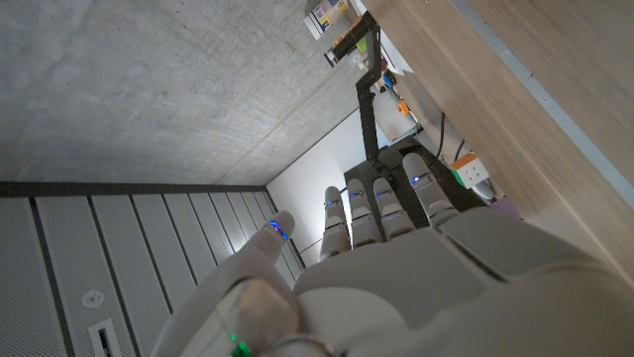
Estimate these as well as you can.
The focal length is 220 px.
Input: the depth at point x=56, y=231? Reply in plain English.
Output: The distance between the lens and point x=56, y=231 is 40.0 inches.
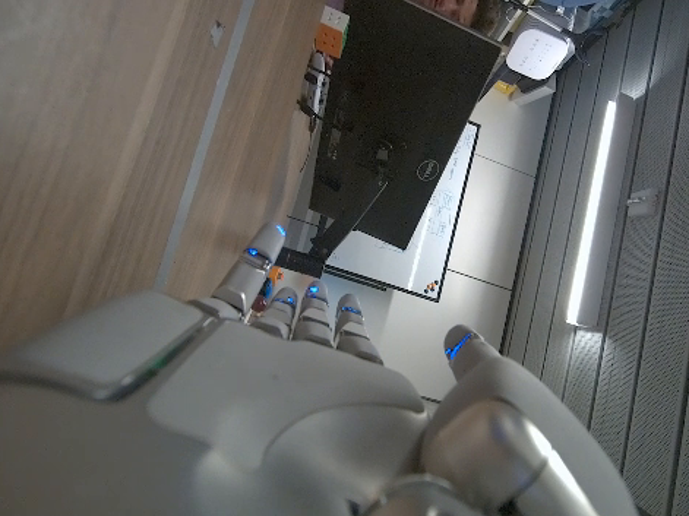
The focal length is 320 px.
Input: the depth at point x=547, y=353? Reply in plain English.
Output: The distance between the lens and point x=547, y=353 is 69.1 inches.
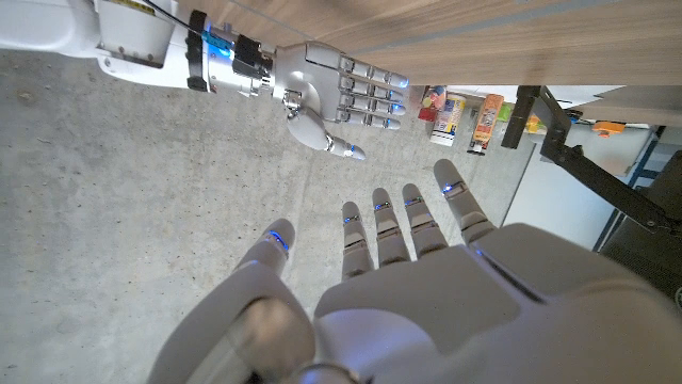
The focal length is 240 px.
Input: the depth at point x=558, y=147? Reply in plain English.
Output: The distance between the lens and point x=558, y=147 is 25.3 inches.
